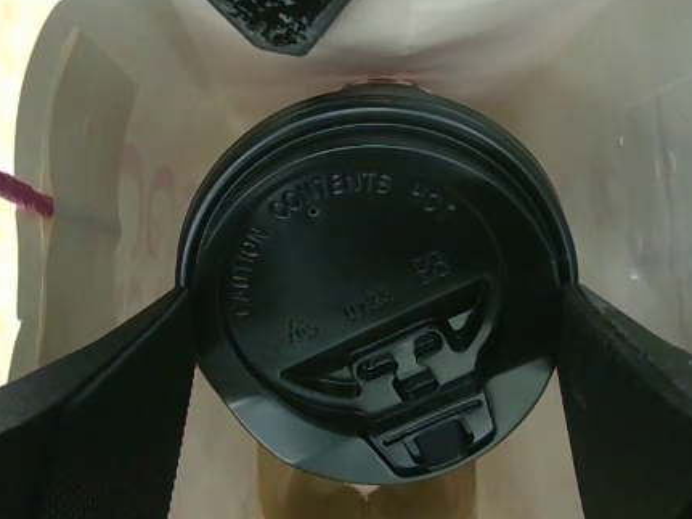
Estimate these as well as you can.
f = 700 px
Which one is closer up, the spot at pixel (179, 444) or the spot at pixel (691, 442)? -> The spot at pixel (691, 442)
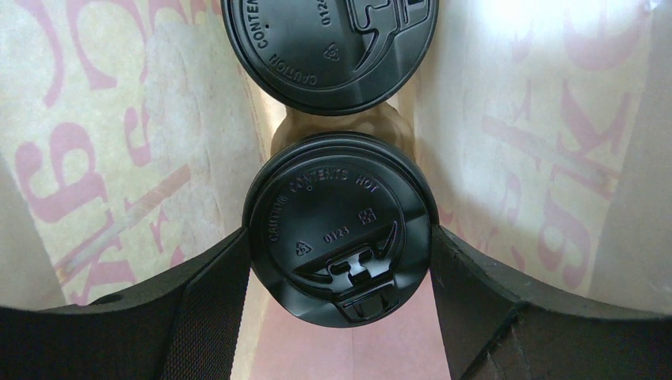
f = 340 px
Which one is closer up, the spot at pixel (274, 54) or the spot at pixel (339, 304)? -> The spot at pixel (274, 54)
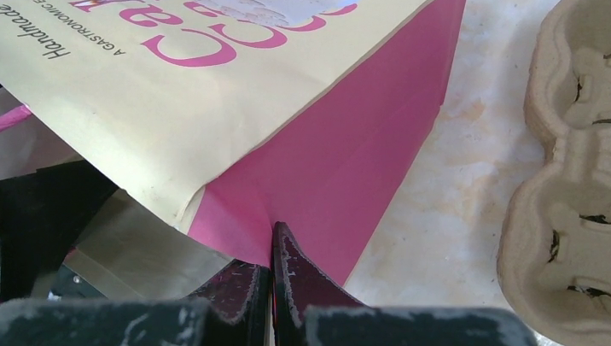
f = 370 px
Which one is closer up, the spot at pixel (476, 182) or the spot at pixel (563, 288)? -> The spot at pixel (563, 288)
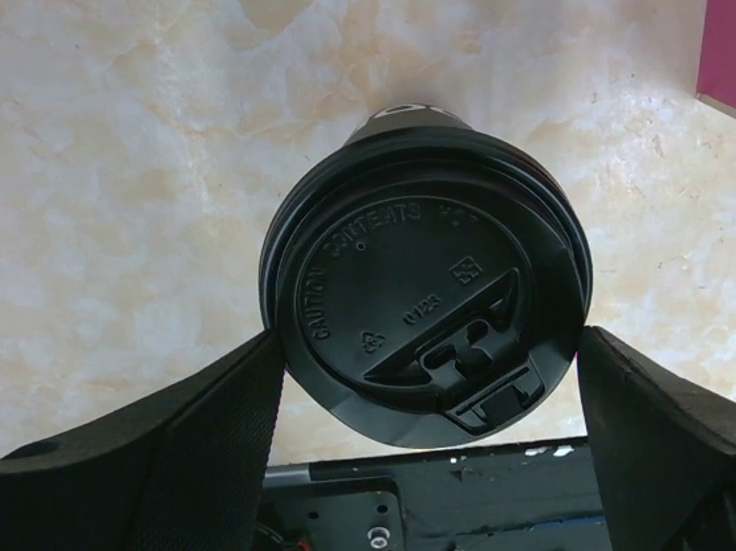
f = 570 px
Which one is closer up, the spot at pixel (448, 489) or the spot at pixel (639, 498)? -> The spot at pixel (639, 498)
